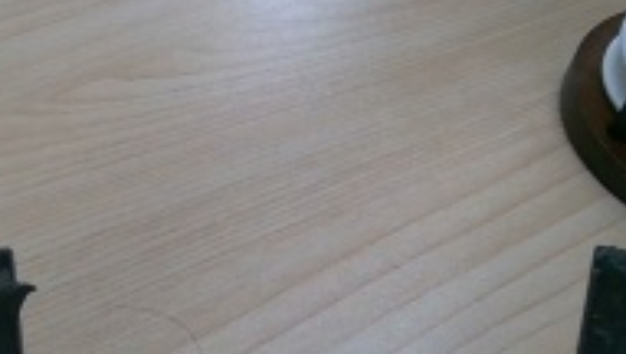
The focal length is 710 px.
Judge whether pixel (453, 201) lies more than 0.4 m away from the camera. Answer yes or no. No.
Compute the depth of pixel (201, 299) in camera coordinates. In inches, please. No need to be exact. Around 7 in.
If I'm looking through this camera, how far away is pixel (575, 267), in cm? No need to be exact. Around 21 cm.
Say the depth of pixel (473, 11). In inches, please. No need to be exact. Around 11 in.
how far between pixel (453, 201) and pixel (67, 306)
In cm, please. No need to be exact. Around 12 cm.
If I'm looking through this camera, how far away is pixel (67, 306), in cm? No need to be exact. Around 18 cm.
